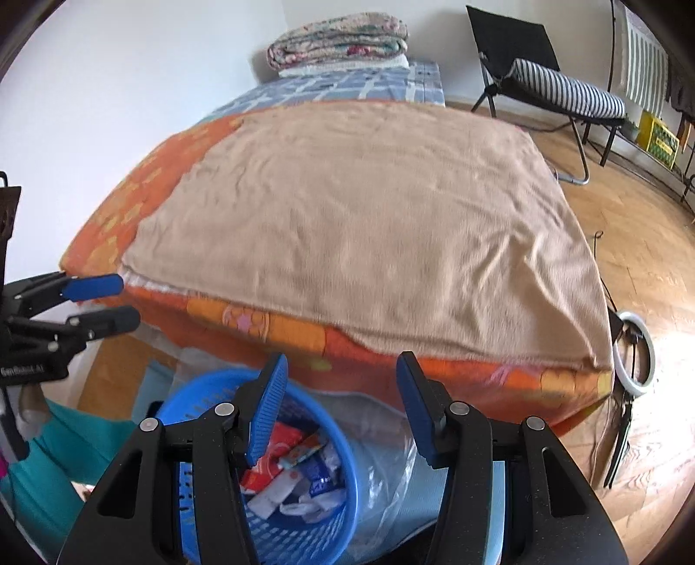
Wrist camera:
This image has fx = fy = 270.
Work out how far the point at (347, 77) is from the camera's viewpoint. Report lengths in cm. The point at (347, 77) sits about 89.0 cm away.
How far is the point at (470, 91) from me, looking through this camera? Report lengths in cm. About 127.2 cm from the camera.
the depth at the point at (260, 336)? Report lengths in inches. The camera is 9.1 in from the point at (260, 336).
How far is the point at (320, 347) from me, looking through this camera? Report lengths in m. Around 0.217 m.
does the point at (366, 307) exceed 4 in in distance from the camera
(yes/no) Yes.
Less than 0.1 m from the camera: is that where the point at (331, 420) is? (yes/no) No.
